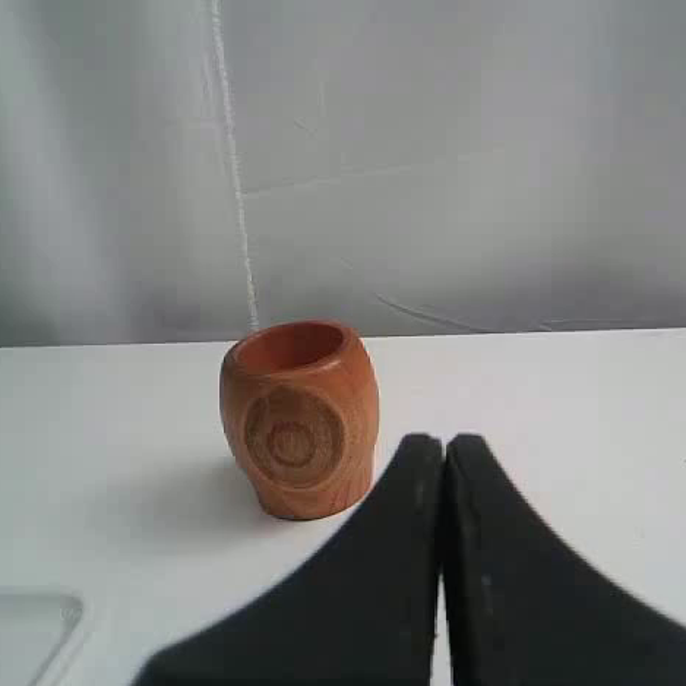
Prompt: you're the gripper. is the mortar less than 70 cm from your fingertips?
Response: yes

